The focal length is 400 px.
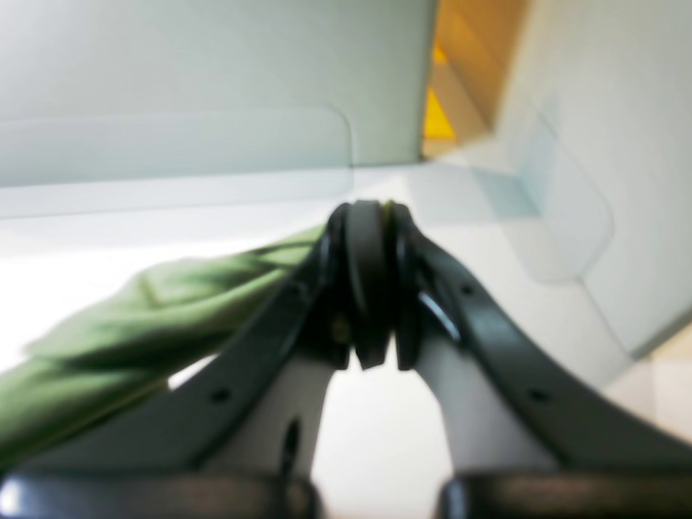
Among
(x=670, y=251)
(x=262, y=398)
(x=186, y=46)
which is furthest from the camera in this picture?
(x=186, y=46)

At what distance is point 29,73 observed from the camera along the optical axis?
1.420 feet

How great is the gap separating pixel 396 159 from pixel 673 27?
1.119 ft

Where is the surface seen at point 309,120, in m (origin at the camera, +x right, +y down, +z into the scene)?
(-0.044, -0.173, 0.498)

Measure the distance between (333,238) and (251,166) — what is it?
1.587ft

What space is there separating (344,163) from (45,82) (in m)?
0.34

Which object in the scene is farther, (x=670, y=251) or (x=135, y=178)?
(x=135, y=178)

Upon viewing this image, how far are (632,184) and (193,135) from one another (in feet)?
1.58

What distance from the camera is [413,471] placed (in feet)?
1.07

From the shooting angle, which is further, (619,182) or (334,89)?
(334,89)

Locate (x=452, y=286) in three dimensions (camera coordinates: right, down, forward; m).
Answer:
(0.023, 0.006, 0.082)

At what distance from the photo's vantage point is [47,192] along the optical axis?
0.57 m

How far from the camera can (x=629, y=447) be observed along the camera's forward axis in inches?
1.78

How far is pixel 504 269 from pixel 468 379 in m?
0.41

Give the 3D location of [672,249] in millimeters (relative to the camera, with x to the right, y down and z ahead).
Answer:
(258, -8, 287)

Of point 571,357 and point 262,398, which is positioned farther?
point 571,357

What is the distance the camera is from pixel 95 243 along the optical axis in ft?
1.68

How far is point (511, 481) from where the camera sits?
37 mm

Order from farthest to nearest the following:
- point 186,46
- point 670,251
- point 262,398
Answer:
1. point 186,46
2. point 670,251
3. point 262,398

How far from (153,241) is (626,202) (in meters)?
0.51

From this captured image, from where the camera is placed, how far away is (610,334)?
38.5 cm

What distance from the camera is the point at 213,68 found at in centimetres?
43.8

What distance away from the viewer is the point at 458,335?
0.237 ft
